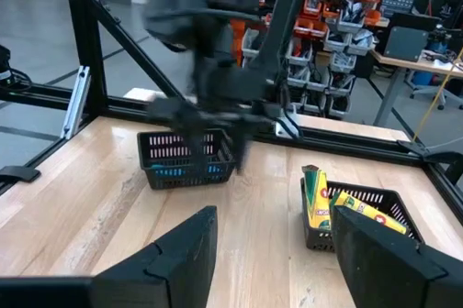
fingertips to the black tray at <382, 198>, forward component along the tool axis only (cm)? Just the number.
33.0
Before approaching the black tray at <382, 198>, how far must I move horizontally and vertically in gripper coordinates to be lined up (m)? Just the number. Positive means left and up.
(-0.205, -0.157)
